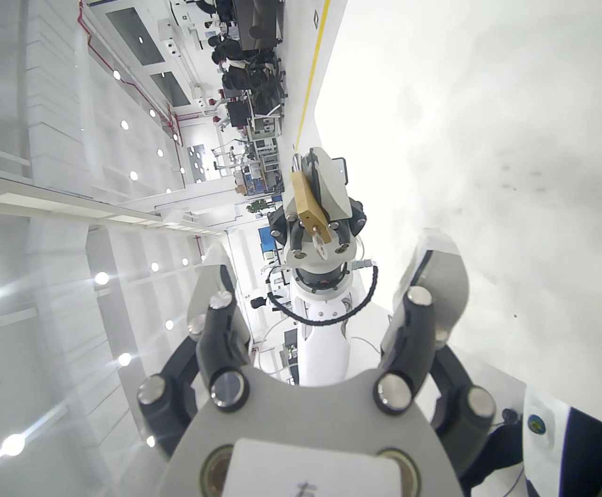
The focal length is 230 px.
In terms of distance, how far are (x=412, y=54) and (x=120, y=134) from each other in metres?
5.430

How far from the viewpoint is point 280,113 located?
465.9 cm

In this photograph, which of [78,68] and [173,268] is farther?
[173,268]

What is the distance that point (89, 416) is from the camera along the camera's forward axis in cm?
226.0

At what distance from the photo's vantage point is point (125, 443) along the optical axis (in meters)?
2.555

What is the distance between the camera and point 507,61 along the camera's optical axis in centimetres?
17.5

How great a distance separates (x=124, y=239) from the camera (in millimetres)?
3587

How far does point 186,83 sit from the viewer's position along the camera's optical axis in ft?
17.457

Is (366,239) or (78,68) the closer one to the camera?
(366,239)

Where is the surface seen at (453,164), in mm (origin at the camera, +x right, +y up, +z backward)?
(167, 86, -261)

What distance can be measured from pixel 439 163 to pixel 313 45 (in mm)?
2897

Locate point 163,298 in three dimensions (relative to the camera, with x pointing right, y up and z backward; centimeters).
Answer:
(-281.1, -114.7, -421.4)

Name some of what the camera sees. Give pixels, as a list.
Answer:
- silver shackle [297, 164]

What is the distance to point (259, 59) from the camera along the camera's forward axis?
3.787m

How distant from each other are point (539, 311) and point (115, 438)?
4.219 metres

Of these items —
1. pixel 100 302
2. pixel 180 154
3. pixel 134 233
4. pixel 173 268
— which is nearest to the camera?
pixel 100 302

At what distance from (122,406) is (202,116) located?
632.3 centimetres

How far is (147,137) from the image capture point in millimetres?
4792
